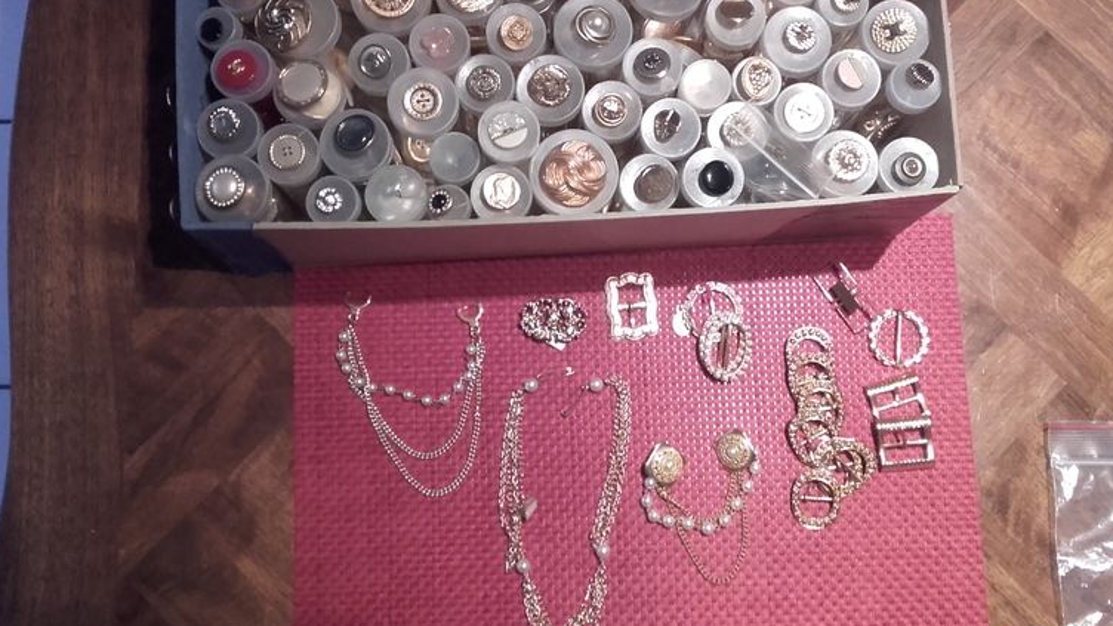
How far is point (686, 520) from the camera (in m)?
0.613
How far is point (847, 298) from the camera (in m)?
0.637
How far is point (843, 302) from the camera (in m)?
0.637
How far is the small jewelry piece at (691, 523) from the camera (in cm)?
61.9
